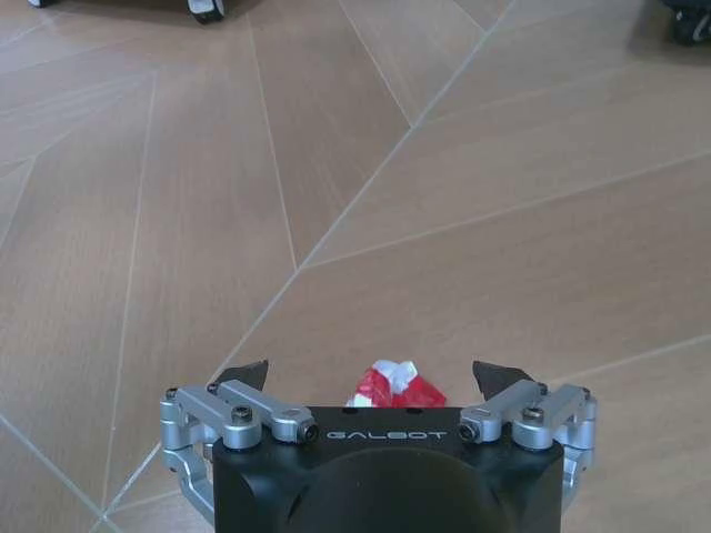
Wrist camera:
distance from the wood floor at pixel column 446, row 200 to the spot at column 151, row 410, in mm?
The distance is about 270 millimeters.
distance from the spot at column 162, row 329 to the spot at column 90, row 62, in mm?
The distance is about 554 millimeters.
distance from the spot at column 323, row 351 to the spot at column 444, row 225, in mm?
The distance is about 138 millimeters.
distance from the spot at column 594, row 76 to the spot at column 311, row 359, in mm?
The distance is about 396 millimeters.
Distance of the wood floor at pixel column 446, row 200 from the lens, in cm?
It's 35.9 centimeters away.
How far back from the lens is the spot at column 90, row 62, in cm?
Roughly 65.9 centimeters.
